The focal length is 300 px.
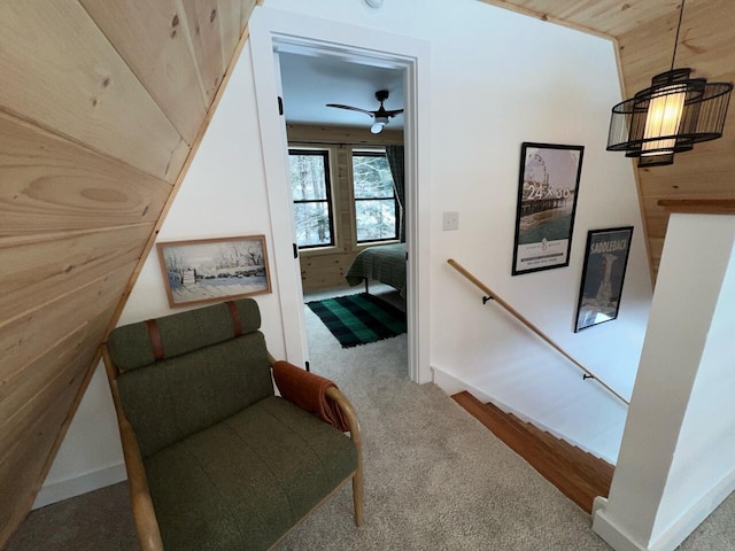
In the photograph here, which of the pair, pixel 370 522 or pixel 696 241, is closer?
pixel 696 241

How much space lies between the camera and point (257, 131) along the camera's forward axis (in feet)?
4.64

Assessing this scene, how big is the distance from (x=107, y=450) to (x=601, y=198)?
11.7ft

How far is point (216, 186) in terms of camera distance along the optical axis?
4.60ft

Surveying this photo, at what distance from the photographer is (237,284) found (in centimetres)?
152

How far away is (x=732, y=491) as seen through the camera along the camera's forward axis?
4.29 feet

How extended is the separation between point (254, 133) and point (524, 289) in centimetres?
210

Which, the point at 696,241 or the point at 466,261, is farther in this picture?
the point at 466,261

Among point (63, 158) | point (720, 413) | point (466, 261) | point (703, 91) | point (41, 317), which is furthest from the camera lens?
point (466, 261)

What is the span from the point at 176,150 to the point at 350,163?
3694 millimetres

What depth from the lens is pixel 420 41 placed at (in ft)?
5.18

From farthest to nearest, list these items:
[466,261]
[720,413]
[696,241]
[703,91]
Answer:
[466,261]
[703,91]
[720,413]
[696,241]

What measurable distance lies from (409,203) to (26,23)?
1662mm

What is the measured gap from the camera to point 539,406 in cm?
266

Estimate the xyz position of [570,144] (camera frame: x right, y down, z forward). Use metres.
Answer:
(1.44, -0.93, 2.14)

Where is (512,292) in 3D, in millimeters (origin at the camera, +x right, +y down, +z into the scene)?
(1092, 125, 2270)

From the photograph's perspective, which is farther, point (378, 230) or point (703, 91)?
point (378, 230)

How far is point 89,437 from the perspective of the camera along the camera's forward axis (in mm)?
1419

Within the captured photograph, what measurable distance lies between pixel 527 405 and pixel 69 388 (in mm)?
2997

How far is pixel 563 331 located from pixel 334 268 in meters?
3.13

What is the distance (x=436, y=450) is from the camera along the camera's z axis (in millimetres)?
1588

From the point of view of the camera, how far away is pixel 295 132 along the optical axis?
13.4 feet

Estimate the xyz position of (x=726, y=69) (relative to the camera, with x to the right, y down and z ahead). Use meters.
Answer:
(2.02, -1.16, 1.70)
